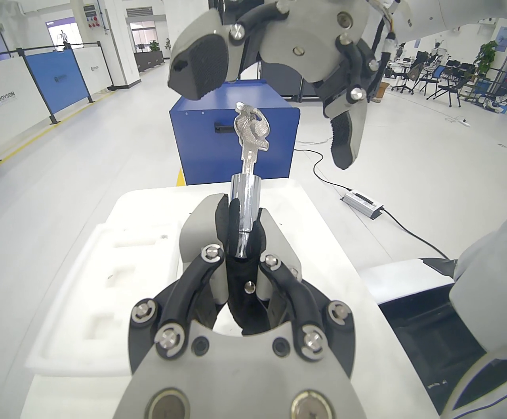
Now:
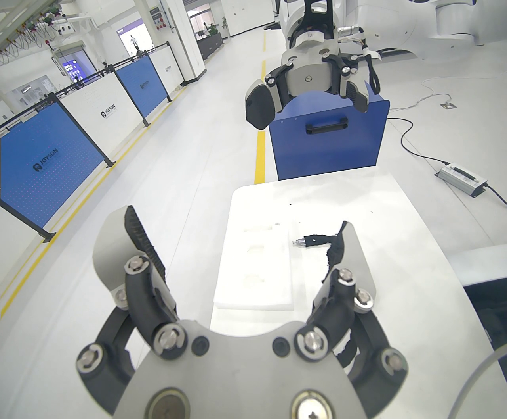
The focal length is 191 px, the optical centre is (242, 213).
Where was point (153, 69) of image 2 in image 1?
[76, 65]
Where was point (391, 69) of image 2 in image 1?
[308, 111]
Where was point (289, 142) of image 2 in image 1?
[196, 140]
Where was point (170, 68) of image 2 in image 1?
[97, 69]
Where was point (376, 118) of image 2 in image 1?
[286, 125]
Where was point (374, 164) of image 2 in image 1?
[287, 176]
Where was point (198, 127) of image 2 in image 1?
[118, 132]
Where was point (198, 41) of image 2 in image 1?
[136, 52]
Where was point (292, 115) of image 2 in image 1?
[200, 107]
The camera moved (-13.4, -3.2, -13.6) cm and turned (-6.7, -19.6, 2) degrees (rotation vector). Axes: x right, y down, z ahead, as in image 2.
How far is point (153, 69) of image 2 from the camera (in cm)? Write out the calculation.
Same point in image 1: (76, 65)
Lens distortion: too large to triangulate
Depth ≈ 433.9 cm
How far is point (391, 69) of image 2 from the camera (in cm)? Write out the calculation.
Same point in image 1: (308, 111)
Lens distortion: too large to triangulate
Depth ≈ 272.2 cm
